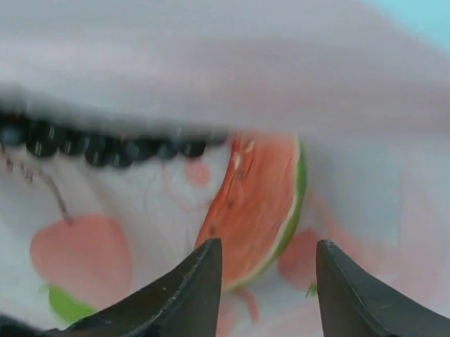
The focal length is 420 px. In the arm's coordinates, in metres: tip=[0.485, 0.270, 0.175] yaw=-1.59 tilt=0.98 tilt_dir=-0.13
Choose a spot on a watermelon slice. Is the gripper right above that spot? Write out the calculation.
Watermelon slice: at (265, 208)
Spot straight below the gripper: (234, 239)
Offset right in the picture ≈ 0.021 m
Offset up in the picture ≈ 0.020 m
Picture right, in the arm's axes = (cos(yaw), sin(yaw)) = (cos(-1.59), sin(-1.59)) = (-0.019, -1.000)
Picture up, in the arm's axes = (-sin(yaw), cos(yaw)) = (1.000, -0.019)
Move = offset right × picture right + offset up × picture up = 0.021 × (-0.019, -1.000) + 0.020 × (1.000, -0.019) = (0.020, -0.021) m
New position = tip + move = (0.485, 0.270) + (0.020, -0.021) = (0.505, 0.249) m
Distance to move = √(0.020² + (-0.021)²) = 0.029 m
Lined up (within 0.02 m)? 0.029 ≥ 0.02, so no
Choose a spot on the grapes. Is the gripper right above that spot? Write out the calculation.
Grapes: at (89, 140)
Spot straight below the gripper: (234, 239)
Offset right in the picture ≈ -0.097 m
Offset up in the picture ≈ 0.067 m
Picture right, in the arm's axes = (cos(yaw), sin(yaw)) = (cos(-1.59), sin(-1.59)) = (-0.019, -1.000)
Picture up, in the arm's axes = (-sin(yaw), cos(yaw)) = (1.000, -0.019)
Move = offset right × picture right + offset up × picture up = -0.097 × (-0.019, -1.000) + 0.067 × (1.000, -0.019) = (0.069, 0.096) m
New position = tip + move = (0.485, 0.270) + (0.069, 0.096) = (0.554, 0.366) m
Distance to move = √(0.069² + 0.096²) = 0.118 m
Lined up (within 0.02 m)? 0.118 ≥ 0.02, so no
